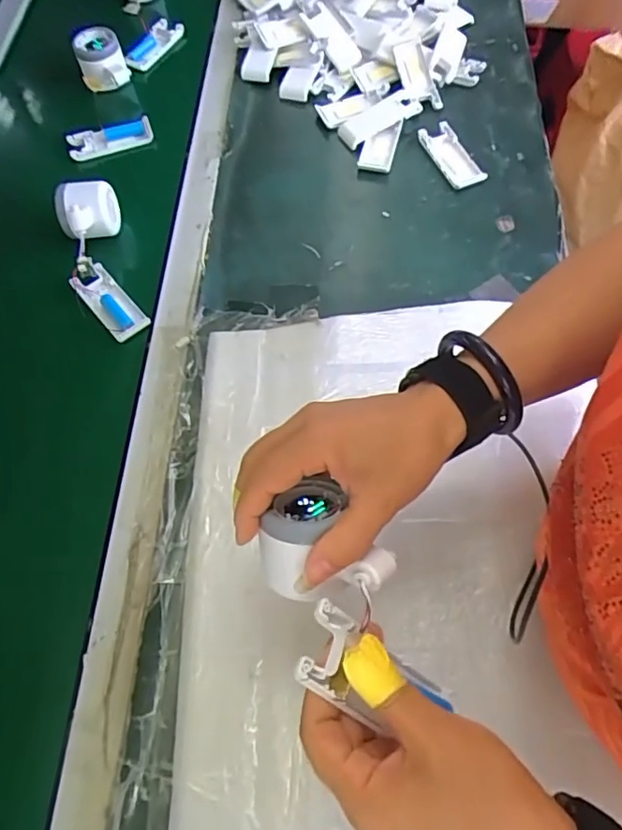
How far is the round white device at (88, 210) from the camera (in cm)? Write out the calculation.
Edges: (54, 209), (120, 209)
Physical size ≈ 7.4 cm
Size in pixels = 120 - 54 = 66 px
Focal length ≈ 550 px
Distance = focal length × physical size / size in pixels = 550 × 7.4 / 66 = 61.7 cm
